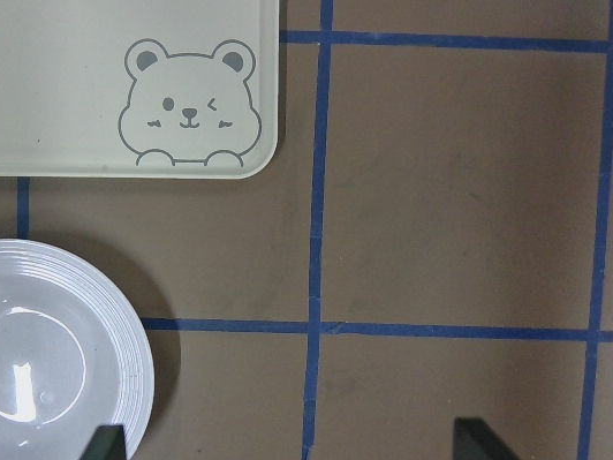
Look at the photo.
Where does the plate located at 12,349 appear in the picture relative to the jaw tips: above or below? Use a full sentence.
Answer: In the picture, the plate located at 12,349 is above the jaw tips.
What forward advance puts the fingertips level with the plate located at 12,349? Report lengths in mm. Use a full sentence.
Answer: Depth-wise, along the approach, the plate located at 12,349 lies in front of the fingers by 280 mm.
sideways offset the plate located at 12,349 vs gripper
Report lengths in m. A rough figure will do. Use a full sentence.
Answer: The side offset from the fingertips to the plate located at 12,349 works out to 0.21 m to the left.
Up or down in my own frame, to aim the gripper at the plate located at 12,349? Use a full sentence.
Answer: To aim directly at the plate located at 12,349, the end effector must shift, in its own frame, down.
